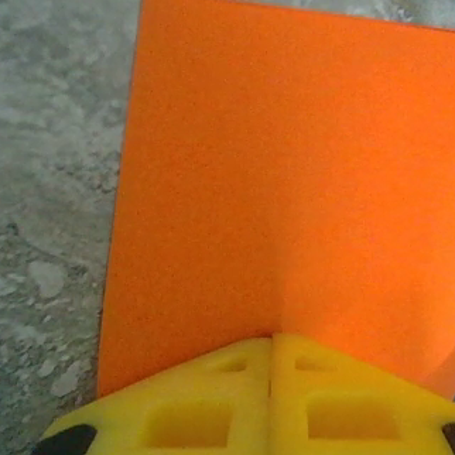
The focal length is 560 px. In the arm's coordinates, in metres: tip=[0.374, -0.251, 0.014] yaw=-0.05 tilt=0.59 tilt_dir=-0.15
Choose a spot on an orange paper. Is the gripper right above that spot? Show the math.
Orange paper: at (349, 173)
Spot straight below the gripper: (263, 365)
Gap right in the image: about 0.013 m
Gap up in the image: about 0.035 m
Image right, in the arm's axes = (cos(yaw), sin(yaw)) = (cos(-0.05), sin(-0.05)) = (0.999, -0.050)
Image up, in the arm's axes = (-sin(yaw), cos(yaw)) = (0.050, 0.999)
Move = gap right * image right + gap up * image up = 0.013 * (0.999, -0.050) + 0.035 * (0.050, 0.999) = (0.015, 0.034) m
Goal = tip + move = (0.374, -0.251) + (0.015, 0.034) = (0.389, -0.217) m
Length of the move = sqrt(0.015^2 + 0.034^2) = 0.037 m
Lined up (within 0.02 m)? 0.037 >= 0.02, so no
